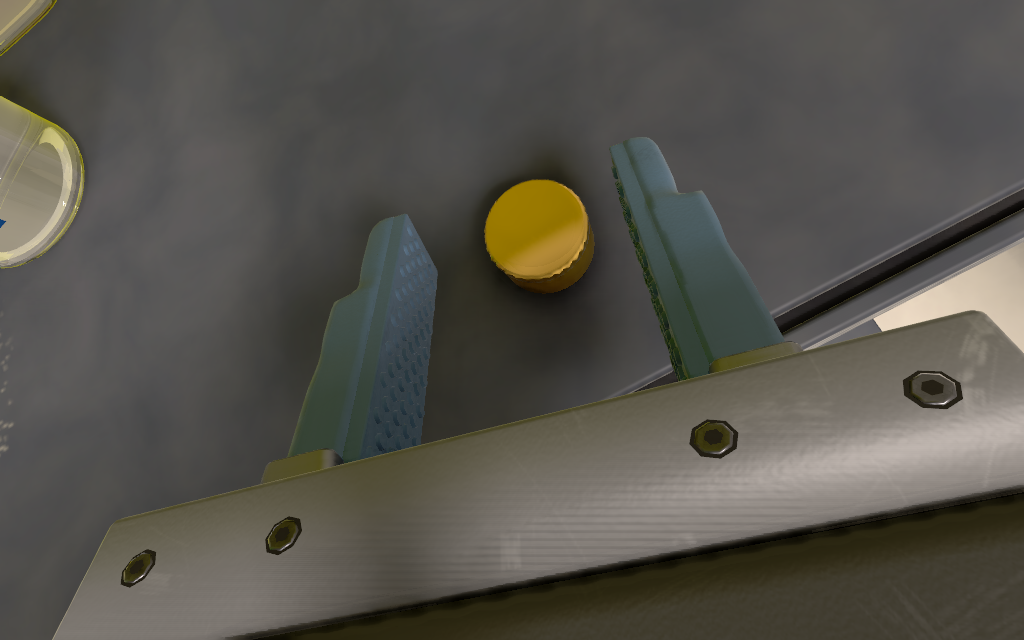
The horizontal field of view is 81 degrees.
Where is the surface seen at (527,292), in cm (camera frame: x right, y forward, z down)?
(0.5, 19.5, -0.9)

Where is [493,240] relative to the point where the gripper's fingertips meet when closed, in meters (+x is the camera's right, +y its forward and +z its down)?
(-0.007, 0.027, 0.003)

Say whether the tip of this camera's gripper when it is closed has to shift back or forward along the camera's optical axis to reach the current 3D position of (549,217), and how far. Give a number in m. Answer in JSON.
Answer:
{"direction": "forward", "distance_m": 0.024}

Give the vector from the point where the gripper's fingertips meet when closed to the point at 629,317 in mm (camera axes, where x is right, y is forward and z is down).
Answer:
(35, 33, 26)

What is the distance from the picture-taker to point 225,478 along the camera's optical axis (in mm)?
209

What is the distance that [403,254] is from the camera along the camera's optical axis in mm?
140

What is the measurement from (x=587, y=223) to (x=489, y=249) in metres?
0.030

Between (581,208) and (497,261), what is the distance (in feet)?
0.095

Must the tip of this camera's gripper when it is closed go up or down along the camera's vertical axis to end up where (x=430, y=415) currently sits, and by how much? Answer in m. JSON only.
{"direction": "down", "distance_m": 0.058}

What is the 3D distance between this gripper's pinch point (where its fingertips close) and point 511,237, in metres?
0.026

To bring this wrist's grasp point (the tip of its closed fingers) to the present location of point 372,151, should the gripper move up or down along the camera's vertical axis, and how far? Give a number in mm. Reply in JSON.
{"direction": "up", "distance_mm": 35}

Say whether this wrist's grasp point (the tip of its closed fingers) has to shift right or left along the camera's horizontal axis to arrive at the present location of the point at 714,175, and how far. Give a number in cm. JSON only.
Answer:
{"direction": "right", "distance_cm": 6.2}

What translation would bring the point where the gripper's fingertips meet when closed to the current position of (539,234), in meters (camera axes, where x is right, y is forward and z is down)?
(0.007, 0.024, 0.002)

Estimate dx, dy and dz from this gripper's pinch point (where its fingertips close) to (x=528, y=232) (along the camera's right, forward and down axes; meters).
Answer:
(0.004, 0.025, 0.001)

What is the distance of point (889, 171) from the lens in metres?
0.175

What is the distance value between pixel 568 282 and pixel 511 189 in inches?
1.30

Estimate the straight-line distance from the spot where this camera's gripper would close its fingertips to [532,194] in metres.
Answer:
0.029

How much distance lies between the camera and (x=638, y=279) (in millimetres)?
186

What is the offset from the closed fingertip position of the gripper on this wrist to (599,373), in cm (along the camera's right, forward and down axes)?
(2.5, 3.2, 4.3)

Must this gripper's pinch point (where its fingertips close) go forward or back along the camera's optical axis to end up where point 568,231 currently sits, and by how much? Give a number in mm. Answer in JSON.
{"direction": "forward", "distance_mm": 22}
